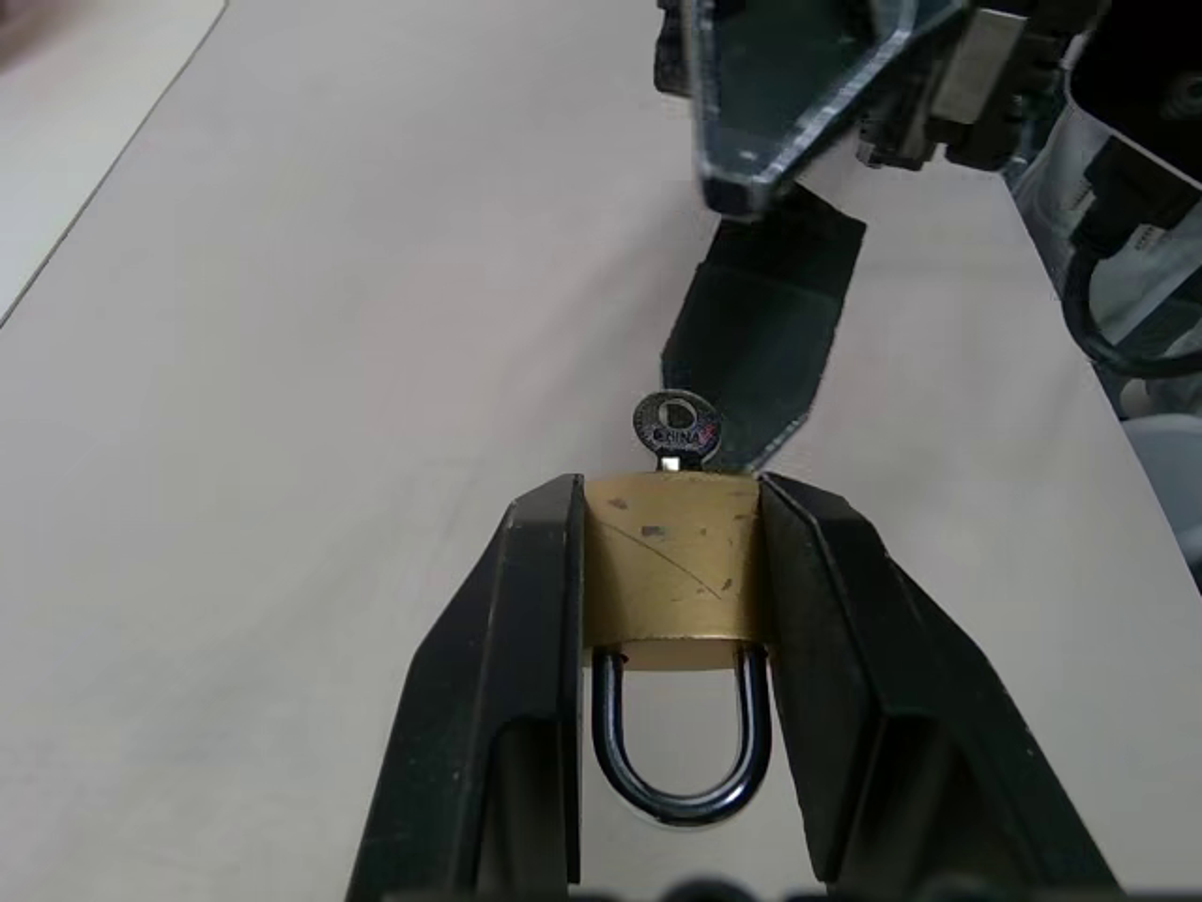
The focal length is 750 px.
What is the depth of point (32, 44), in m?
0.362
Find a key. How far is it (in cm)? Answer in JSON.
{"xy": [675, 425], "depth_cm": 10.5}
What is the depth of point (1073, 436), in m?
0.234
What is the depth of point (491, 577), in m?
0.076
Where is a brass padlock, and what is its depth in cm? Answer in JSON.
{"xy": [671, 557], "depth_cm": 8.8}
